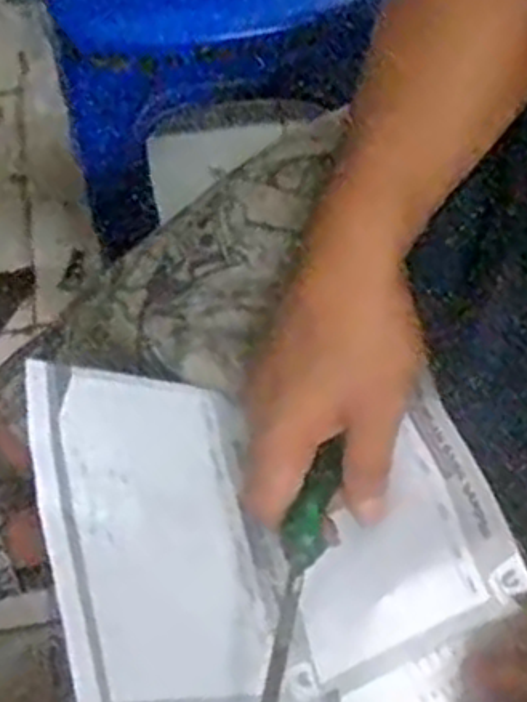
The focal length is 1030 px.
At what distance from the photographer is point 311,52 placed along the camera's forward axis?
0.692 metres

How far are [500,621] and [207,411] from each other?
169mm

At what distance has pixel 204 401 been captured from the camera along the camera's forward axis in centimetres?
51.1

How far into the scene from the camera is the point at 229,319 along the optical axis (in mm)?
507

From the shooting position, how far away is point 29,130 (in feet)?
3.951

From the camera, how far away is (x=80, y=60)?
0.696 meters

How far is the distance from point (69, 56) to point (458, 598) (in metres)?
0.456

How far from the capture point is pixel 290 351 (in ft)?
1.393

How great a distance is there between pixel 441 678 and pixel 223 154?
74.6cm

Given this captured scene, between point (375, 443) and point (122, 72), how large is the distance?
1.199 ft

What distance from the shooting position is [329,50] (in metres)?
0.696

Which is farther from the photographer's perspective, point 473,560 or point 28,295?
point 28,295

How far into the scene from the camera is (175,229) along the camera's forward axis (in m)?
0.539

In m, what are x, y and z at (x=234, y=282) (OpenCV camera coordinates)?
(-0.014, -0.034, 0.505)

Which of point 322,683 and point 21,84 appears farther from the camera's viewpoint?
point 21,84

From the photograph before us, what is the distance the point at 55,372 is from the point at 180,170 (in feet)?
2.116

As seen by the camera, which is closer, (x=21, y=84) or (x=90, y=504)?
(x=90, y=504)

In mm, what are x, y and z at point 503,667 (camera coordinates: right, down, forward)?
(94, 123, 410)

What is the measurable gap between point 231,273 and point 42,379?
105mm

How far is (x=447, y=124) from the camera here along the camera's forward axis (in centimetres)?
40.9

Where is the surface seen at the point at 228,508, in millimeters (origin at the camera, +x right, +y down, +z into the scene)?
(-16, 71, 485)
